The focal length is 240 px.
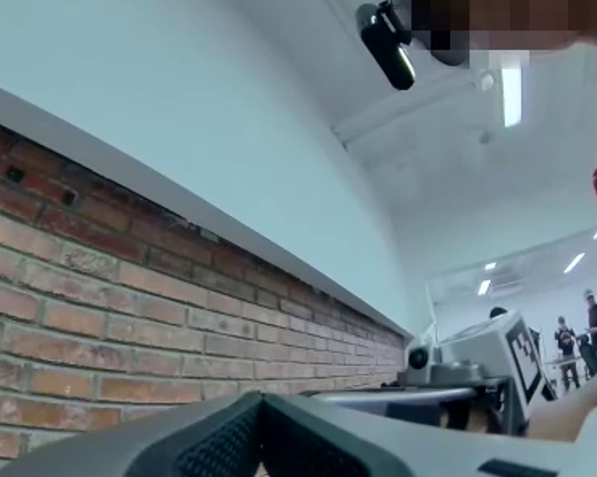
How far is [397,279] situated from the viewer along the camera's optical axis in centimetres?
244.8

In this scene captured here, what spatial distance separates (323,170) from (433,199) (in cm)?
250.2

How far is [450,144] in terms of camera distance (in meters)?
2.547

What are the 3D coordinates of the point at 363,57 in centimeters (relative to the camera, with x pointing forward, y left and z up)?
(184.0, -57.5, 151.3)

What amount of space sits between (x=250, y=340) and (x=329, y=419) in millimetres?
680

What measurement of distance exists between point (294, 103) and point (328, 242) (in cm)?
90.5

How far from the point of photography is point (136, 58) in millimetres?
478

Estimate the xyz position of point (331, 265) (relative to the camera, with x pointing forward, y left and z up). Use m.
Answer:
(1.039, -0.142, -0.112)

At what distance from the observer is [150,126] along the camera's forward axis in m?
0.460

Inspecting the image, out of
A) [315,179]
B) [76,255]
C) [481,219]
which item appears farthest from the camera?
[481,219]

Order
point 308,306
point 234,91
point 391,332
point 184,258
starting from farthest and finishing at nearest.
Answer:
1. point 391,332
2. point 308,306
3. point 234,91
4. point 184,258

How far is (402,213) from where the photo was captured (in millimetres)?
3361

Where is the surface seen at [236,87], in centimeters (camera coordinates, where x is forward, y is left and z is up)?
(86.3, 22.1, 59.0)

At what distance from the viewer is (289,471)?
7.0 centimetres

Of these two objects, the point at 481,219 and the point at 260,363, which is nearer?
the point at 260,363

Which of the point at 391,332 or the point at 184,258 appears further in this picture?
the point at 391,332

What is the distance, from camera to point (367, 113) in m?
2.000

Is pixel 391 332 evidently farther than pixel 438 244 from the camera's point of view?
No

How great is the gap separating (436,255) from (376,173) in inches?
48.51

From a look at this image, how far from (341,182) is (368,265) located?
1.856 ft

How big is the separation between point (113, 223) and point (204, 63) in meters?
0.657

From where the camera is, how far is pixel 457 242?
2.821 meters

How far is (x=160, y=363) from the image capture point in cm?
42.7
